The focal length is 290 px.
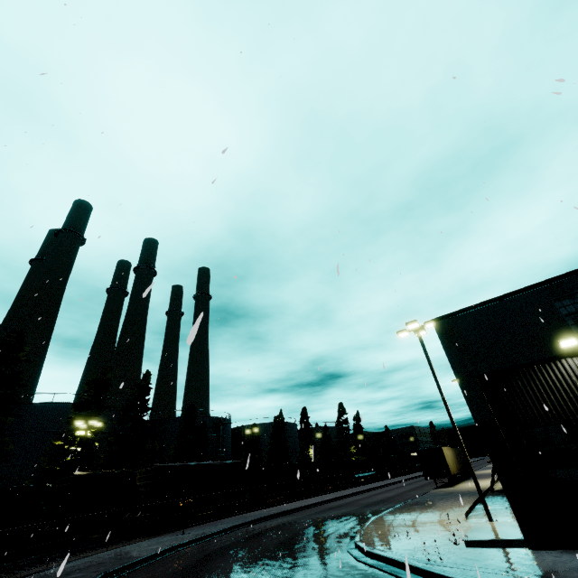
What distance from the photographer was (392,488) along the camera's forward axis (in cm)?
4119

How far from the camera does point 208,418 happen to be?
5191 centimetres

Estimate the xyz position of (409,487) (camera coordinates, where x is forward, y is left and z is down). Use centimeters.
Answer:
(3888, -1622, 2667)

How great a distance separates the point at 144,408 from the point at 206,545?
78.8ft

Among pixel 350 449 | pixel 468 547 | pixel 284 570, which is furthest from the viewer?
pixel 350 449

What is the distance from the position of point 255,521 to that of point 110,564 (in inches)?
485

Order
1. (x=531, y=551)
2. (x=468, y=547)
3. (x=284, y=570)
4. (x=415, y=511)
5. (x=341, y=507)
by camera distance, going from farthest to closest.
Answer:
(x=341, y=507), (x=415, y=511), (x=284, y=570), (x=468, y=547), (x=531, y=551)

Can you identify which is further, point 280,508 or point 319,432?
point 319,432

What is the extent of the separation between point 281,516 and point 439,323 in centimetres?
2434

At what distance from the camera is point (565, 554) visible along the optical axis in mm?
8117

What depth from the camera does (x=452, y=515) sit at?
15.4m

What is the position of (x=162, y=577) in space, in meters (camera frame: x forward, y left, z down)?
(12.38, 5.44, 12.36)

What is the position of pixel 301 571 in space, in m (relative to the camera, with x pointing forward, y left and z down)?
(10.73, -0.45, 10.48)

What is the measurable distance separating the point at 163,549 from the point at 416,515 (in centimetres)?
1489

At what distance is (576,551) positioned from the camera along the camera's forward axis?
820 centimetres

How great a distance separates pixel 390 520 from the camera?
16234 mm

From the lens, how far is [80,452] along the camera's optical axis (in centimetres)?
2838

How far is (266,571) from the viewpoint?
37.1 ft

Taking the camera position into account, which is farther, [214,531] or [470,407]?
[214,531]

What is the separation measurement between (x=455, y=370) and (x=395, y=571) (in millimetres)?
7098

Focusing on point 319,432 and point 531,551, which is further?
point 319,432

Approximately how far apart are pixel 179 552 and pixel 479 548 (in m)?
16.5

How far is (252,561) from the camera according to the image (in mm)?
13023
